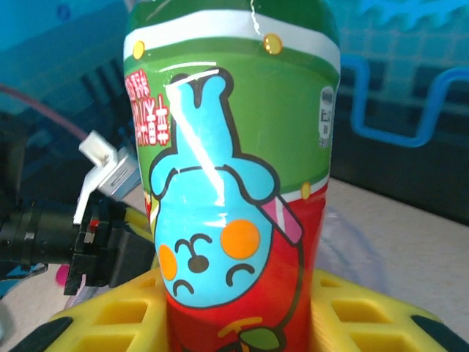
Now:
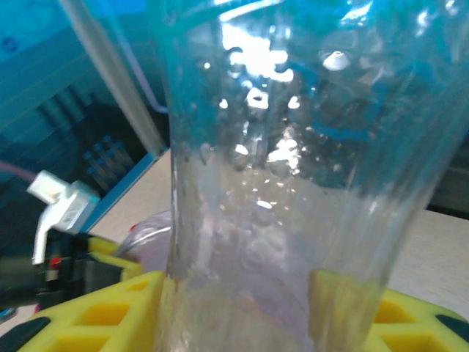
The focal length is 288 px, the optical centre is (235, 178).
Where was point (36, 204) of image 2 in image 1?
[69, 170]
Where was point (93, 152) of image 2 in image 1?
[127, 128]
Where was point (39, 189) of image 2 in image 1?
[90, 149]
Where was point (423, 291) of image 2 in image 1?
[457, 311]
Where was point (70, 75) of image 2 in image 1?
[115, 49]
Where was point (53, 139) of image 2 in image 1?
[92, 110]
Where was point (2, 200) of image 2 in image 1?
[38, 163]
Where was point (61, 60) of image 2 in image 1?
[109, 32]
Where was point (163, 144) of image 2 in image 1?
hidden
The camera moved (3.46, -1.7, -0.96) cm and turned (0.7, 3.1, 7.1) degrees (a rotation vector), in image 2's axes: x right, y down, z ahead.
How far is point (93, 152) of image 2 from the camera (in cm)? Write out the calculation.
Same point in image 1: (127, 128)
Lens distortion: small
Corrected for the turn = (127, 128) rotated by (-0.7, -3.1, -7.1) degrees = (104, 145)
Disparity in x = 104 − 93 = 11 px
Pixels from centre = 104 − 235 = -131 px
Depth = (focal length × move right − pixels from centre × move ahead) / disparity = (288 × 3.46 − (-131) × (-0.96)) / 11 = (996.48 − 125.76) / 11 = 870.72 / 11 = 79.2 cm
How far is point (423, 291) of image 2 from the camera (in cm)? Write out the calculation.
Same point in image 1: (457, 311)
Lens distortion: small
Corrected for the turn = (457, 311) rotated by (-0.7, -3.1, -7.1) degrees = (448, 283)
Disparity in x = 448 − 423 = 25 px
Pixels from centre = 448 − 235 = 213 px
Depth = (focal length × move right − pixels from centre × move ahead) / disparity = (288 × 3.46 − 213 × (-0.96)) / 25 = (996.48 − (-204.48)) / 25 = 1200.96 / 25 = 48.0 cm
